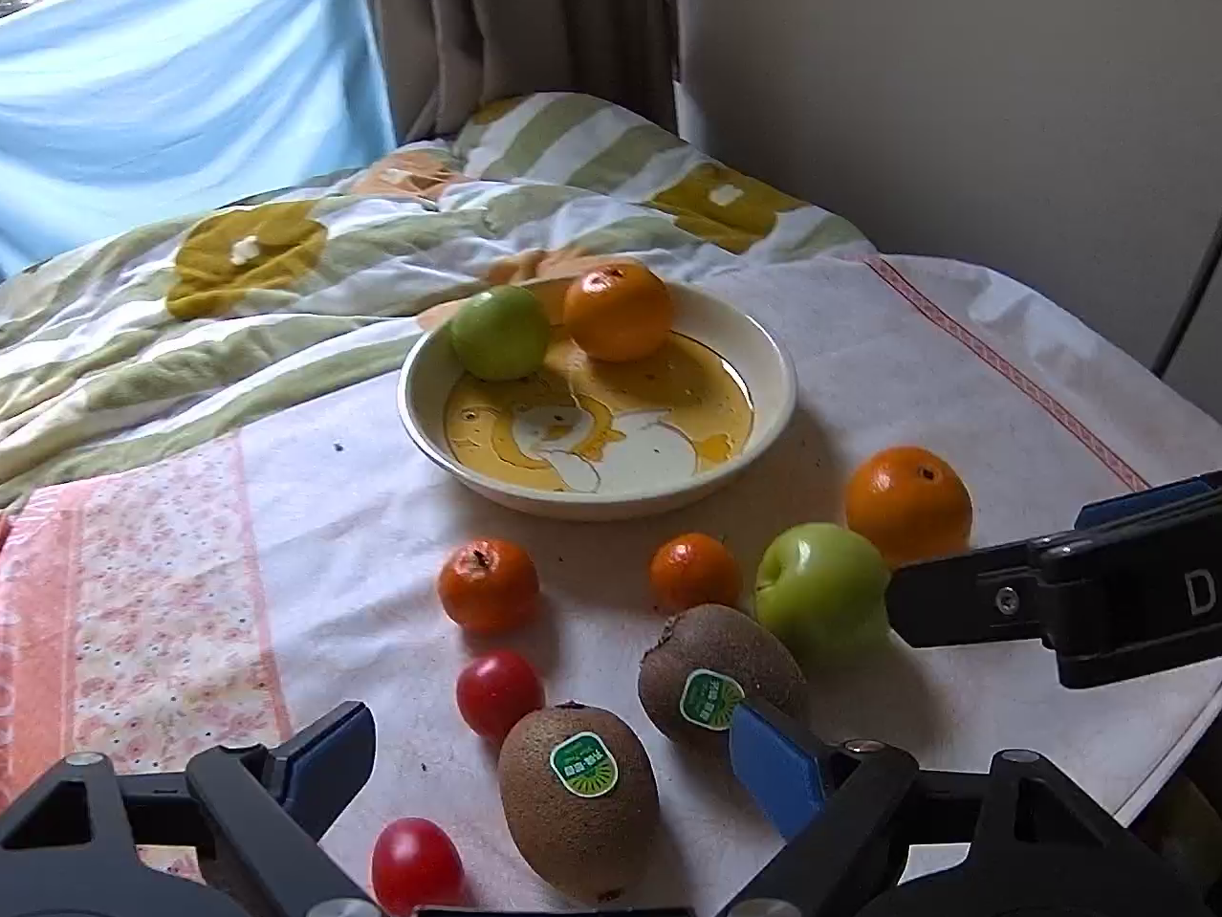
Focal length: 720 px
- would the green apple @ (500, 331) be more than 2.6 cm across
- yep
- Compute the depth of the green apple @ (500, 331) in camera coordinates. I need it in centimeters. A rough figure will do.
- Depth: 36 cm.
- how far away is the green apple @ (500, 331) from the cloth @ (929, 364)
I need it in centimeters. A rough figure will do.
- ~27 cm
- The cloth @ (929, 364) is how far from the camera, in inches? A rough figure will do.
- It's about 16 in away.
